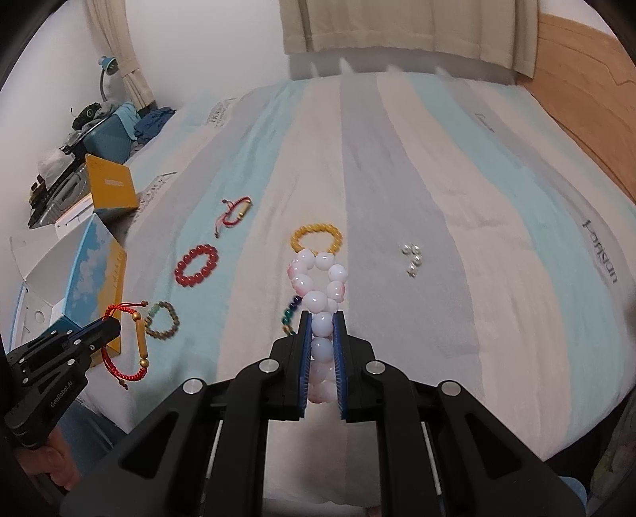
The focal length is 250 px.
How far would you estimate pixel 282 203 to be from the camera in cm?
39.9

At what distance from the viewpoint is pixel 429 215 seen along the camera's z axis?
13.48 inches

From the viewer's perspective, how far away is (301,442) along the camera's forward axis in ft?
0.615

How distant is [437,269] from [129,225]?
0.631 m

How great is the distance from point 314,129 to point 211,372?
0.612 metres

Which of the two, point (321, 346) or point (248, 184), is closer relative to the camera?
point (321, 346)

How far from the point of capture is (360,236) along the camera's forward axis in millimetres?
331

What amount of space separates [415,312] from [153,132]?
54.00 inches

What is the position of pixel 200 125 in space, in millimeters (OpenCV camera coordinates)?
(-522, -558, 822)

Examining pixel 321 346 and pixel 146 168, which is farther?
pixel 146 168

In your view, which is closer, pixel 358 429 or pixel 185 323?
pixel 358 429

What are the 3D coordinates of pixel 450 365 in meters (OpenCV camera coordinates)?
(0.131, 0.111, 0.215)

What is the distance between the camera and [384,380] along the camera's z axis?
0.068 m

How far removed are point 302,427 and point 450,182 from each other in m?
0.439

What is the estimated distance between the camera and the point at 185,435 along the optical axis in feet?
0.137

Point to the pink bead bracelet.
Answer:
(318, 278)

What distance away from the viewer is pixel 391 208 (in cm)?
36.0

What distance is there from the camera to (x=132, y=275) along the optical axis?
342mm
